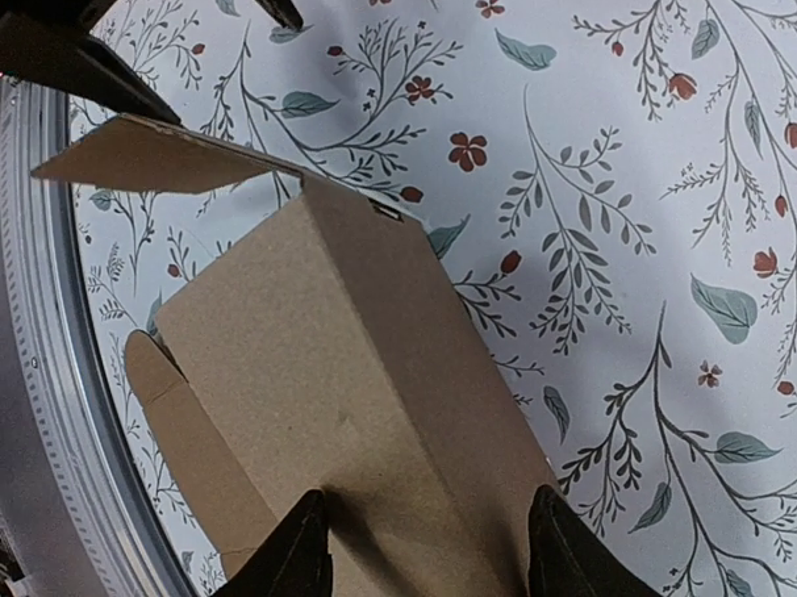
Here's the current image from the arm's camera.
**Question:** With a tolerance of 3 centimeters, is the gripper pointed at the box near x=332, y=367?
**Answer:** No.

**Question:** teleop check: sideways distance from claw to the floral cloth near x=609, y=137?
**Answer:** Right 7.2 centimeters.

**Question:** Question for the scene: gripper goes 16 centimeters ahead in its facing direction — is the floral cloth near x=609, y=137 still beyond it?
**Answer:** No.

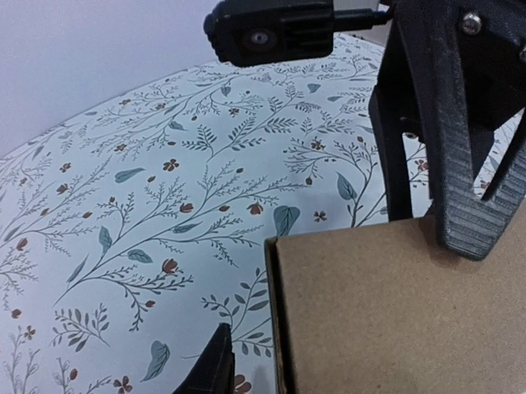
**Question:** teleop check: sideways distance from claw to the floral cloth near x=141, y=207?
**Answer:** Left 10.1 centimeters.

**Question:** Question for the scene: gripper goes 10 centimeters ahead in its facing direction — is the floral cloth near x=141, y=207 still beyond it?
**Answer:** Yes.

